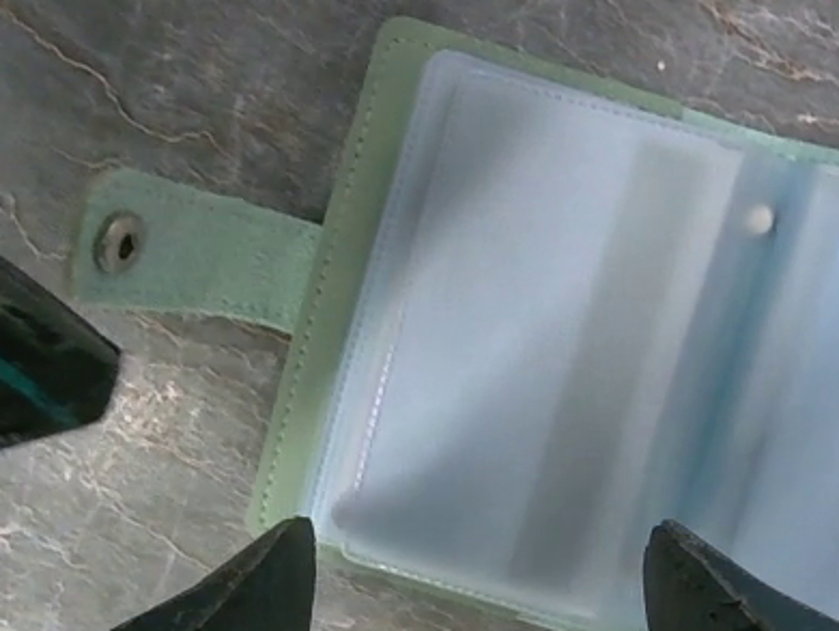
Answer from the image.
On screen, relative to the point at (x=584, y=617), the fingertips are higher.
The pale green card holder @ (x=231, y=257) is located 7.3 cm from the end effector's fingertips.
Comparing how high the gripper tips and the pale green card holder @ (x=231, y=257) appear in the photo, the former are lower.
